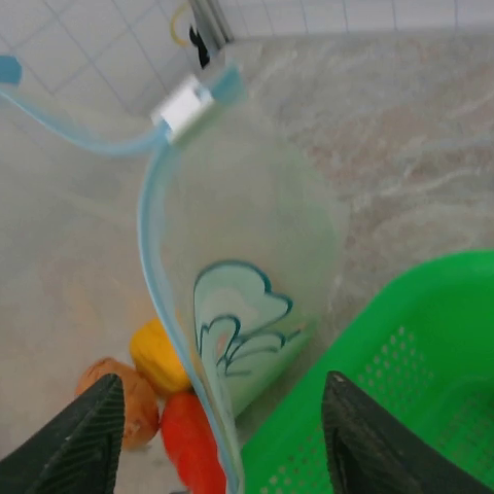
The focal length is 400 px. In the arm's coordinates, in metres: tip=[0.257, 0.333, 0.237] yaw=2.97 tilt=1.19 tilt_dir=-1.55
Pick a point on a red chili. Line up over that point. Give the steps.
Red chili: at (195, 453)
Spot straight below the gripper: below the picture
Gap right in the picture ≈ -0.074 m
Gap up in the picture ≈ 0.018 m
Picture right, in the arm's axes = (cos(yaw), sin(yaw)) = (cos(2.97), sin(2.97)) = (-0.985, 0.171)
Picture up, in the arm's axes = (-sin(yaw), cos(yaw)) = (-0.171, -0.985)
Move = gap right × picture right + gap up × picture up = -0.074 × (-0.985, 0.171) + 0.018 × (-0.171, -0.985) = (0.070, -0.030) m
Goal = tip + move = (0.257, 0.333) + (0.070, -0.030) = (0.327, 0.303) m
Distance to move = √(0.070² + (-0.030)²) = 0.076 m
Already lined up (within 0.02 m)? 0.076 ≥ 0.02, so no
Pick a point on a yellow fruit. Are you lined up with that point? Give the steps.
Yellow fruit: at (153, 355)
Spot straight below the gripper: below the picture
Gap right in the picture ≈ -0.122 m
Gap up in the picture ≈ 0.091 m
Picture right, in the arm's axes = (cos(yaw), sin(yaw)) = (cos(2.97), sin(2.97)) = (-0.985, 0.171)
Picture up, in the arm's axes = (-sin(yaw), cos(yaw)) = (-0.171, -0.985)
Move = gap right × picture right + gap up × picture up = -0.122 × (-0.985, 0.171) + 0.091 × (-0.171, -0.985) = (0.105, -0.110) m
Goal = tip + move = (0.257, 0.333) + (0.105, -0.110) = (0.362, 0.223) m
Distance to move = √(0.105² + (-0.110)²) = 0.152 m
Lined up (within 0.02 m)? 0.152 ≥ 0.02, so no
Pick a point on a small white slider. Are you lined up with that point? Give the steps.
Small white slider: at (184, 106)
Spot straight below the gripper: below the picture
Gap right in the picture ≈ 0.013 m
Gap up in the picture ≈ 0.049 m
Picture right, in the arm's axes = (cos(yaw), sin(yaw)) = (cos(2.97), sin(2.97)) = (-0.985, 0.171)
Picture up, in the arm's axes = (-sin(yaw), cos(yaw)) = (-0.171, -0.985)
Move = gap right × picture right + gap up × picture up = 0.013 × (-0.985, 0.171) + 0.049 × (-0.171, -0.985) = (-0.021, -0.046) m
Goal = tip + move = (0.257, 0.333) + (-0.021, -0.046) = (0.236, 0.287) m
Distance to move = √((-0.021)² + (-0.046)²) = 0.051 m
Lined up (within 0.02 m)? 0.051 ≥ 0.02, so no
